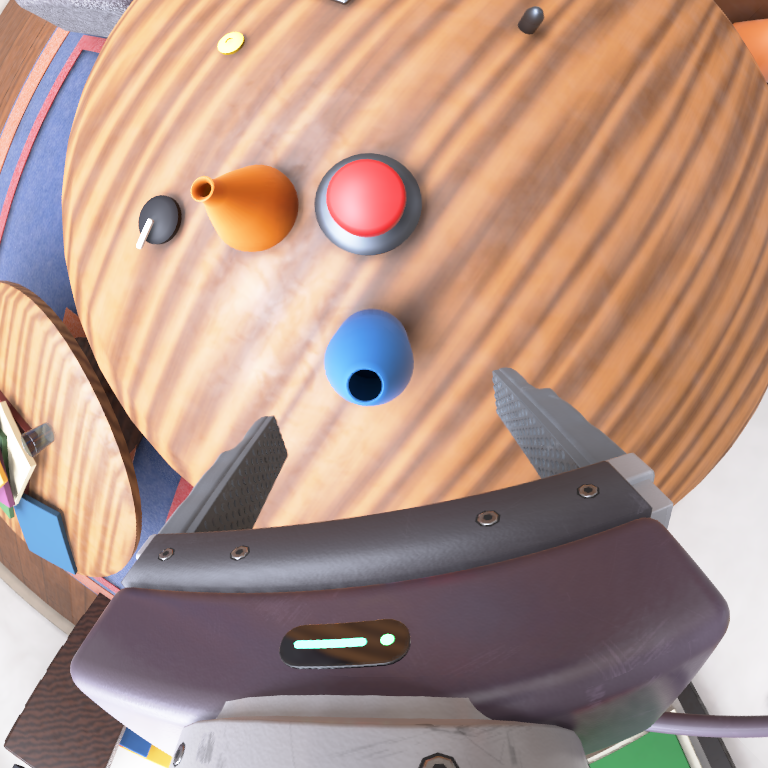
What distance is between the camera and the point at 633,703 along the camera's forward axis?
30 mm

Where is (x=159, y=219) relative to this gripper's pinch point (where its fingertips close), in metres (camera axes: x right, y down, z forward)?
(-0.242, -0.192, 0.138)

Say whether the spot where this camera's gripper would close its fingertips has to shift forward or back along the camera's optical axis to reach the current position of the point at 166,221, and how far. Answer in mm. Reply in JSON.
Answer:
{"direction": "forward", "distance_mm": 140}

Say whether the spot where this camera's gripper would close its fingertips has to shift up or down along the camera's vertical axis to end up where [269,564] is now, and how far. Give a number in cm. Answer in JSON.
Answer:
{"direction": "down", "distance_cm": 1.9}

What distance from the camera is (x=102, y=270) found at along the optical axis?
0.354 m

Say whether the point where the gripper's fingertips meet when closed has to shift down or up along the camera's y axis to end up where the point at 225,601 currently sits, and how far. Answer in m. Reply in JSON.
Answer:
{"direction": "down", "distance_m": 0.023}

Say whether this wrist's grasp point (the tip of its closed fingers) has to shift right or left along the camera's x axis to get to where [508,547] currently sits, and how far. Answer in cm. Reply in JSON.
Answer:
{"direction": "right", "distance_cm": 2.0}

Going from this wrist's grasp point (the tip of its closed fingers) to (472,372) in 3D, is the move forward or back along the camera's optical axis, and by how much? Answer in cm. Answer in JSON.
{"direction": "forward", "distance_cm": 20.9}

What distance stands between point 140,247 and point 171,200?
6.1 cm

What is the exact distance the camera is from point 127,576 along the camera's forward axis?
0.062 m

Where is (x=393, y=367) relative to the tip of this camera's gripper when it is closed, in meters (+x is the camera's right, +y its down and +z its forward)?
(0.006, -0.028, 0.088)

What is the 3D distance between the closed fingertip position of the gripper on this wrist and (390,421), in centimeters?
22.9

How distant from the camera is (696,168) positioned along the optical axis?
30.5cm

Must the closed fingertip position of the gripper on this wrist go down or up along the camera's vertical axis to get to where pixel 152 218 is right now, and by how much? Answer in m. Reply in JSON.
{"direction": "up", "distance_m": 0.194}

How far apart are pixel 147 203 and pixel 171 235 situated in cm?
5.1

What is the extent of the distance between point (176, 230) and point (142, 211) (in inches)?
1.97

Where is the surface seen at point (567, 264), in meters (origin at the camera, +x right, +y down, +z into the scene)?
(0.198, -0.129, 0.356)

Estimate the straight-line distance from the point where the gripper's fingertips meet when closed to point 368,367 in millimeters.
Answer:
77

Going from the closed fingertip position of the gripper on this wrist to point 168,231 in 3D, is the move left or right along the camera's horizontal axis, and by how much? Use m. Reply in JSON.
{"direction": "left", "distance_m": 0.232}

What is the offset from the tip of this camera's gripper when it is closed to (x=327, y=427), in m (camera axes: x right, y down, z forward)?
(-0.064, 0.033, 0.230)
